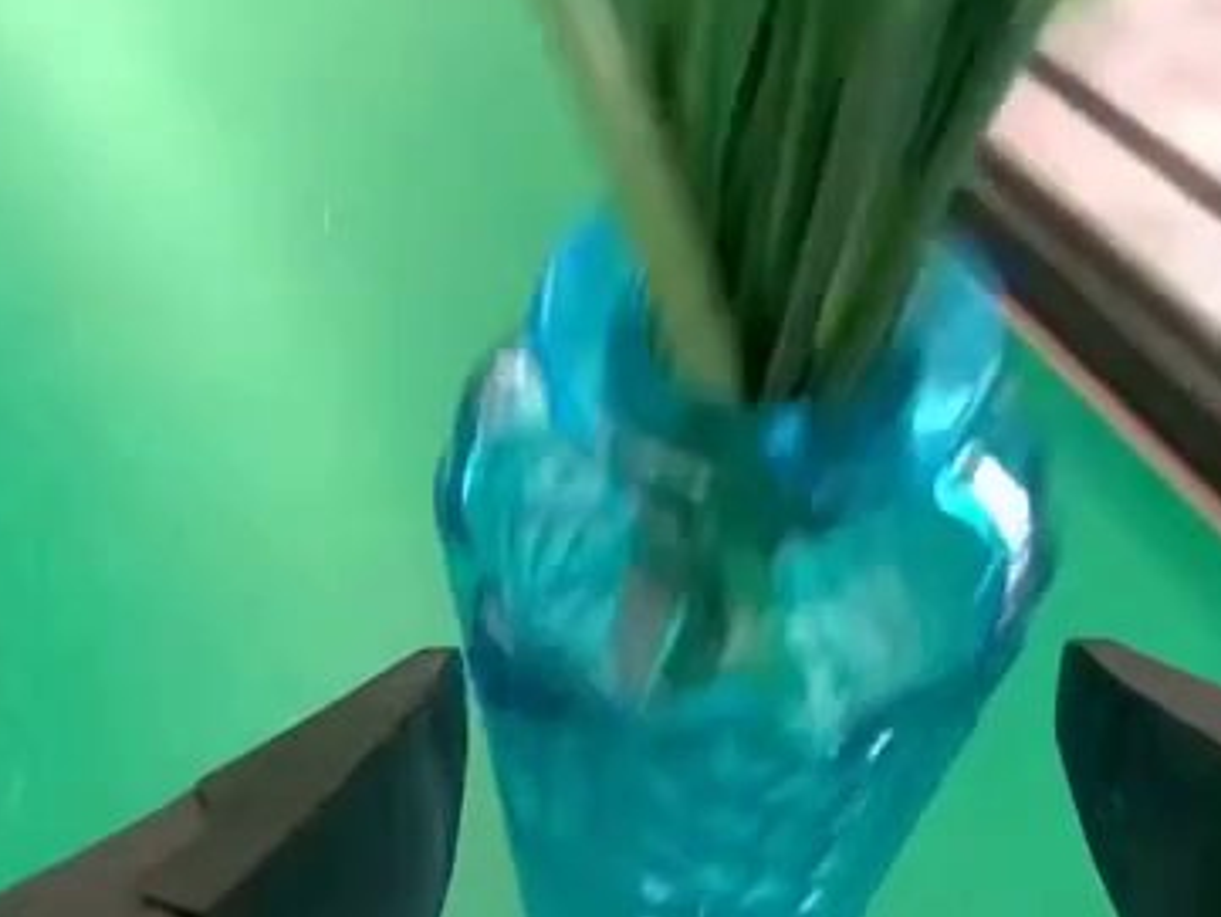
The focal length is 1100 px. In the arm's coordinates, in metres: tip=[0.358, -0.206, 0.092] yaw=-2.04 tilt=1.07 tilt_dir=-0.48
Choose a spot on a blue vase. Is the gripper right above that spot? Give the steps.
Blue vase: pixel (752, 576)
Where the gripper would land: (751, 704)
Error right in the image: about -0.003 m
Error up in the image: about -0.006 m, ignoring height (the point only appears above the landing spot because of the viewpoint)
Image right, in the arm's axes = (cos(yaw), sin(yaw)) = (cos(-2.04), sin(-2.04)) = (-0.452, -0.892)
Image up, in the arm's axes = (-sin(yaw), cos(yaw)) = (0.892, -0.452)
Move = error right * image right + error up * image up = -0.003 * (-0.452, -0.892) + (-0.006) * (0.892, -0.452) = (-0.004, 0.005) m
Goal = tip + move = (0.358, -0.206) + (-0.004, 0.005) = (0.354, -0.201) m
Distance to move = sqrt((-0.004)^2 + 0.005^2) = 0.006 m
Lined up (within 0.02 m)? 0.006 < 0.02, so yes
